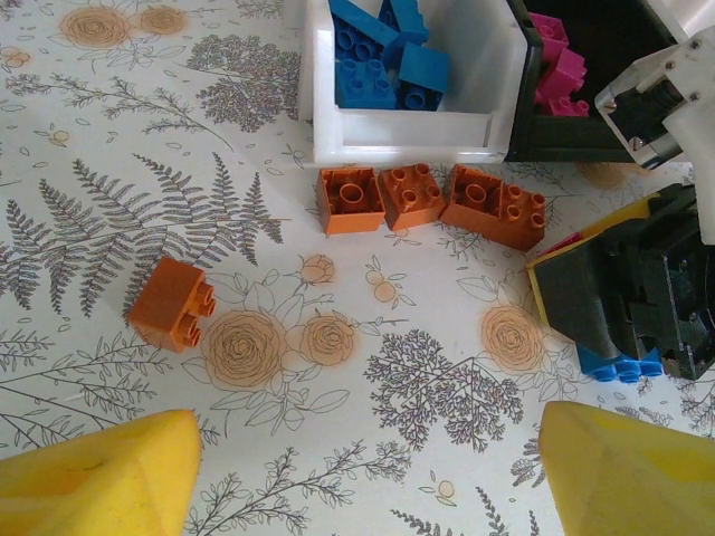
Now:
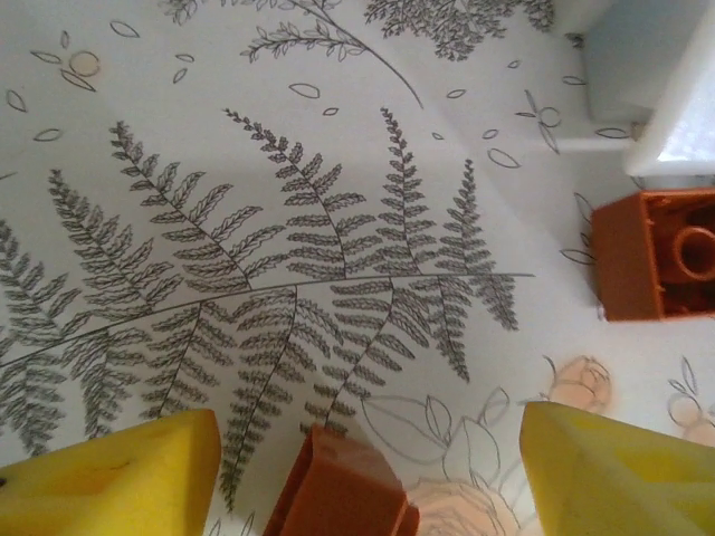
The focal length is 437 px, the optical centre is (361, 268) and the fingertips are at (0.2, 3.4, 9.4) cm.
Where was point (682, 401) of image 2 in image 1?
[373, 273]
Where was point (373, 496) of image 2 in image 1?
[184, 277]
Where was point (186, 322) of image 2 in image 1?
[107, 242]
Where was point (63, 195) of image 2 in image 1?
[45, 189]
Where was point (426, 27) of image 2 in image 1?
[235, 119]
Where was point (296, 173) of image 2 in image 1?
[168, 179]
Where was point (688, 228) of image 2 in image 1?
[345, 184]
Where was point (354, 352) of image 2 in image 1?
[196, 254]
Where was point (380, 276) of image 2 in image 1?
[210, 221]
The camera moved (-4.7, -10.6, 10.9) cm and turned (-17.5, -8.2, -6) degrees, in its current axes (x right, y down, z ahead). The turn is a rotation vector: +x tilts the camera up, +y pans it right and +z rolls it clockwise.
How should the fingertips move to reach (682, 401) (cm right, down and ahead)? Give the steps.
In image 1: (373, 273)
Lens distortion: small
Corrected for the turn = (373, 273) rotated by (17.5, 8.2, 6) degrees = (445, 140)
Parallax in y = 140 - 401 = -261 px
Pixels from centre = 140 - 268 = -128 px
Depth = (focal length * move down - pixels from centre * move ahead) / parallax = (437 * (-10.6) - (-128) * 10.9) / (-261) = (-4632.2 - (-1395.2)) / (-261) = -3237 / (-261) = 12.4 cm
Right of the camera = (x - centre x) * depth / focal length = (682 - 361) * 12.4 / 437 = 9.1 cm
Down from the camera = (y - centre y) * depth / focal length = (401 - 268) * 12.4 / 437 = 3.8 cm
Offset = (right, down, depth) - fingertips = (9.1, 3.8, 12.4) - (0.2, 3.4, 9.4) = (8.9, 0.4, 3.0) cm
Between the fingers? no
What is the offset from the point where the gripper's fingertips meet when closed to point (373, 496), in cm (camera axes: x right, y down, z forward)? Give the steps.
In image 1: (184, 277)
Lens distortion: small
Corrected for the turn = (184, 277) rotated by (17.5, 8.2, 6) degrees = (254, 127)
Parallax in y = 127 - 496 = -369 px
Pixels from centre = 127 - 268 = -141 px
Depth = (focal length * move down - pixels from centre * move ahead) / parallax = (437 * (-10.6) - (-141) * 10.9) / (-369) = (-4632.2 - (-1536.9)) / (-369) = -3095.3 / (-369) = 8.4 cm
Right of the camera = (x - centre x) * depth / focal length = (373 - 361) * 8.4 / 437 = 0.2 cm
Down from the camera = (y - centre y) * depth / focal length = (496 - 268) * 8.4 / 437 = 4.4 cm
Offset = (right, down, depth) - fingertips = (0.2, 4.4, 8.4) - (0.2, 3.4, 9.4) = (0.0, 1.0, -1.0) cm
Between the fingers? yes
